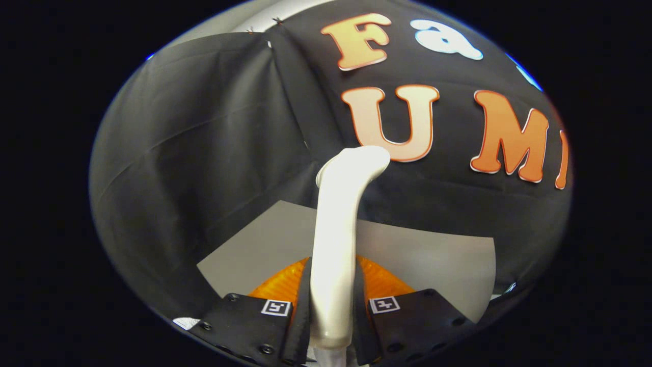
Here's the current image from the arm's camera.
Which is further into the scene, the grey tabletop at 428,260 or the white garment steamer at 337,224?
The grey tabletop
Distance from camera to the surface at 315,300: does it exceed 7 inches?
No
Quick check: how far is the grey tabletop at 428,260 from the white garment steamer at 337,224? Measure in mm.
209 millimeters
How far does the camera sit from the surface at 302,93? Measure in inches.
24.9 inches
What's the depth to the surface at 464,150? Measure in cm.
41.8 centimeters
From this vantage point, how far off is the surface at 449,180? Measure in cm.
51.8 centimeters
